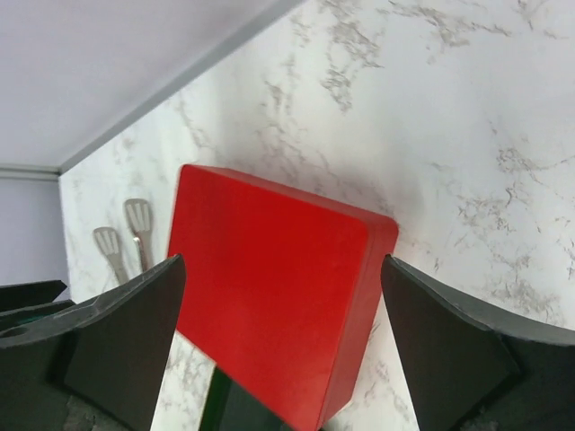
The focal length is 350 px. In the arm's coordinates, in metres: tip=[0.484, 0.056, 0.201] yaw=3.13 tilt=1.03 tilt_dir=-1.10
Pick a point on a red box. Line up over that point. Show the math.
Red box: pixel (284, 259)
Where the gripper would land: (422, 239)
Error right in the image ≈ -0.102 m
Error up in the image ≈ -0.019 m
Image right, in the arm's axes = (cos(yaw), sin(yaw)) = (cos(3.13), sin(3.13)) = (-1.000, 0.012)
Image up, in the arm's axes = (-sin(yaw), cos(yaw)) = (-0.012, -1.000)
Move = error right × image right + error up × image up = -0.102 × (-1.000, 0.012) + (-0.019) × (-0.012, -1.000) = (0.102, 0.018) m
Goal = tip + move = (0.484, 0.056) + (0.102, 0.018) = (0.586, 0.074) m
Distance to move = √(0.102² + 0.018²) = 0.104 m
Lined up already (within 0.02 m)? 0.104 ≥ 0.02, so no
